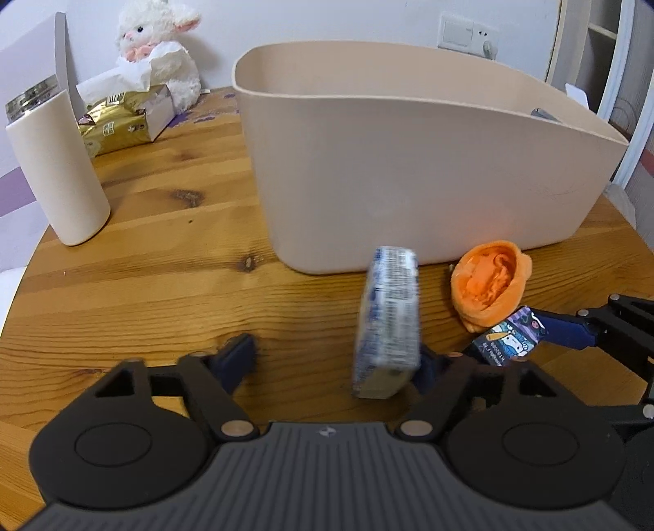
estimated 3D distance, the spot at pixel <482, 345> to the spot at pixel <176, 82>: 520mm
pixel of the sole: not in the image
